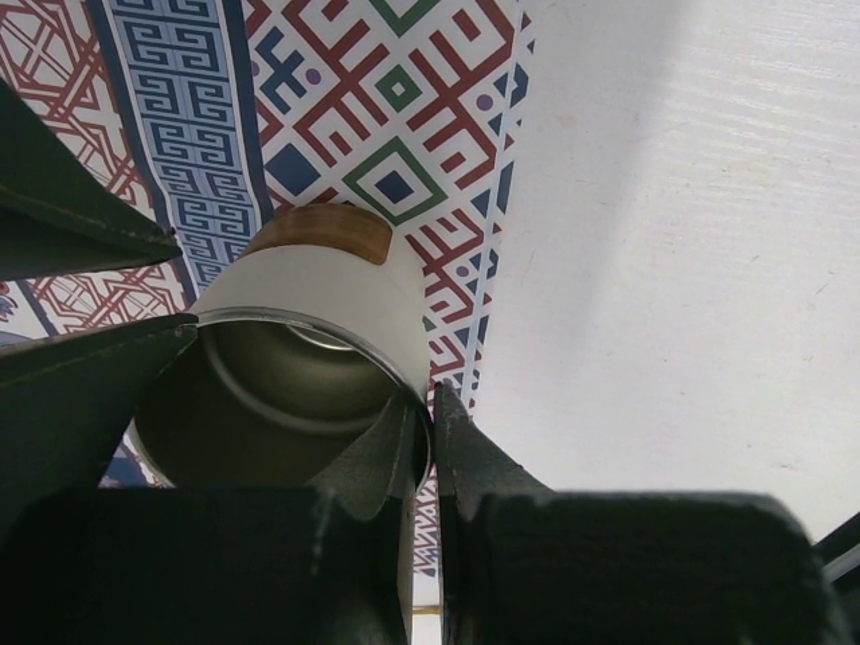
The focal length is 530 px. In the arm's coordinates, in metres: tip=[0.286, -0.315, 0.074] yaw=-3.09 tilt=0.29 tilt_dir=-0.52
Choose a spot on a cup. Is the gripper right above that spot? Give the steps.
Cup: pixel (317, 301)
Going straight down, the gripper lands at: (468, 271)
Offset right in the image: about -0.023 m
Offset up in the image: about 0.036 m (as if seen from straight overhead; perspective puts the point's pixel below the landing spot)
Image right, in the arm's axes = (cos(yaw), sin(yaw)) = (cos(-3.09), sin(-3.09)) = (-0.999, -0.052)
Image up, in the arm's axes = (-sin(yaw), cos(yaw)) = (0.052, -0.999)
Move = offset right * image right + offset up * image up = -0.023 * (-0.999, -0.052) + 0.036 * (0.052, -0.999) = (0.025, -0.035) m
New position = tip + move = (0.286, -0.315) + (0.025, -0.035) = (0.311, -0.350) m
Distance to move = sqrt(0.025^2 + (-0.035)^2) = 0.043 m
Lined up (within 0.02 m)? 0.043 >= 0.02, so no
